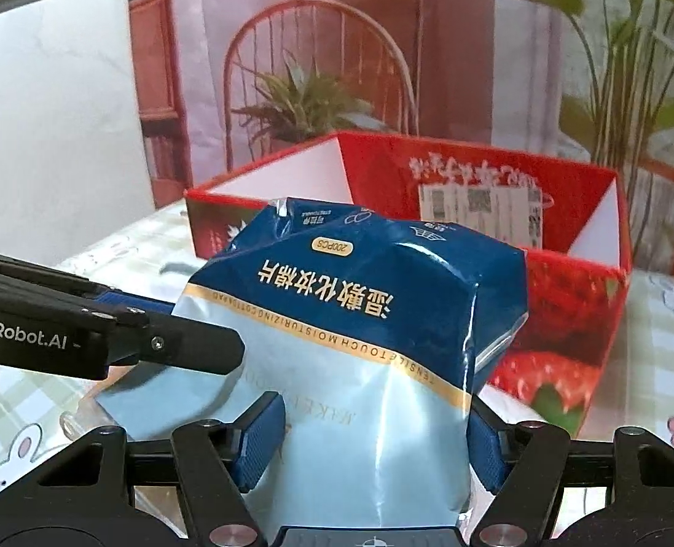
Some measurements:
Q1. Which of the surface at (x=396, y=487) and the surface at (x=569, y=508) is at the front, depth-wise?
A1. The surface at (x=396, y=487) is in front.

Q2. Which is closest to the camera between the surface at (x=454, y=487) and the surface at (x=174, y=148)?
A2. The surface at (x=454, y=487) is nearer the lens.

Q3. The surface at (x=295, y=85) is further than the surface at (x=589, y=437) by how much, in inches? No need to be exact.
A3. Approximately 18 inches.

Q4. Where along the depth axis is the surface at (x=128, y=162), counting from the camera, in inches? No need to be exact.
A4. I'd say 45 inches.

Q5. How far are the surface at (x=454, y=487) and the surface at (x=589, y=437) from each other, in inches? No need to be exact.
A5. Estimated: 8 inches.

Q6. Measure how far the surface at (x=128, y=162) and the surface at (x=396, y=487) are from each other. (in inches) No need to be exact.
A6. Roughly 49 inches.

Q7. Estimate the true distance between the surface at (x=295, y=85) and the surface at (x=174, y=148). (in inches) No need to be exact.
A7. They're about 15 inches apart.

